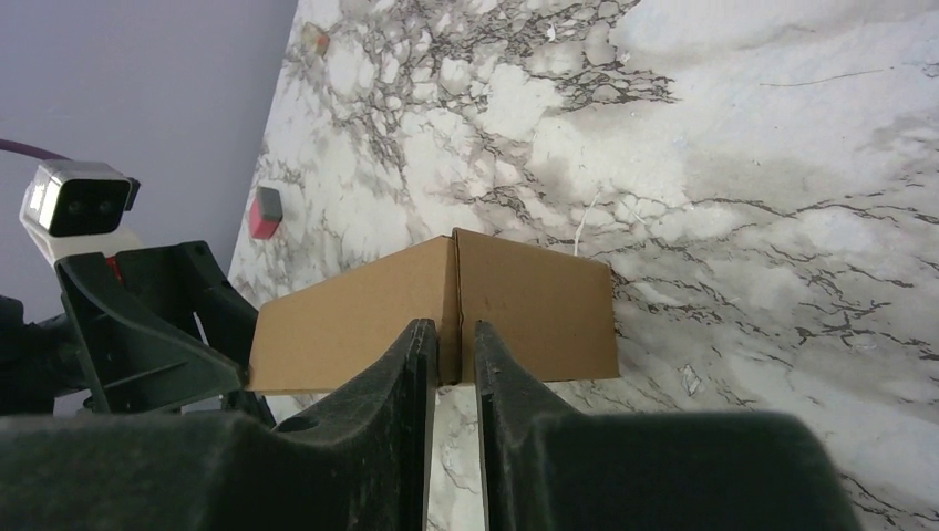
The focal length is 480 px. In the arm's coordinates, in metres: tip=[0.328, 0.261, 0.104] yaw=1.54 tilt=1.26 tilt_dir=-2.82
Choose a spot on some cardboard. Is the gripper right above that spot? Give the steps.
Cardboard: at (471, 277)
Spot straight below the gripper: (548, 338)
Error right in the image ≈ -0.002 m
Error up in the image ≈ 0.018 m
Image right, in the arm's axes = (cos(yaw), sin(yaw)) = (cos(1.54), sin(1.54)) = (0.031, 1.000)
Image up, in the arm's axes = (-sin(yaw), cos(yaw)) = (-1.000, 0.031)
Move = error right × image right + error up × image up = -0.002 × (0.031, 1.000) + 0.018 × (-1.000, 0.031) = (-0.018, -0.001) m
Target = tip + move = (0.328, 0.261) + (-0.018, -0.001) = (0.310, 0.260) m
Distance to move = √((-0.018)² + (-0.001)²) = 0.018 m
Lined up (within 0.02 m)? 0.018 < 0.02, so yes
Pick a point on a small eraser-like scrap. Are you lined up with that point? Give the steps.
Small eraser-like scrap: at (265, 215)
Spot straight below the gripper: (548, 338)
Error right in the image ≈ -0.408 m
Error up in the image ≈ 0.166 m
Image right, in the arm's axes = (cos(yaw), sin(yaw)) = (cos(1.54), sin(1.54)) = (0.031, 1.000)
Image up, in the arm's axes = (-sin(yaw), cos(yaw)) = (-1.000, 0.031)
Move = error right × image right + error up × image up = -0.408 × (0.031, 1.000) + 0.166 × (-1.000, 0.031) = (-0.179, -0.403) m
Target = tip + move = (0.328, 0.261) + (-0.179, -0.403) = (0.149, -0.142) m
Distance to move = √((-0.179)² + (-0.403)²) = 0.441 m
Lined up (within 0.02 m)? 0.441 ≥ 0.02, so no
